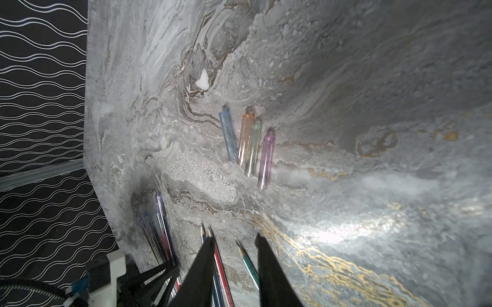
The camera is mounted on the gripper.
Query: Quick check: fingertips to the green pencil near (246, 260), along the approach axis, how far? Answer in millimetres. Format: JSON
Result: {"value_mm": 66}
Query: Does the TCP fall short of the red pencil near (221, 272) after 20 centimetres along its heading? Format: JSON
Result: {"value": false}
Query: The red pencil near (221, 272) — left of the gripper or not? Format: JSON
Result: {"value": true}
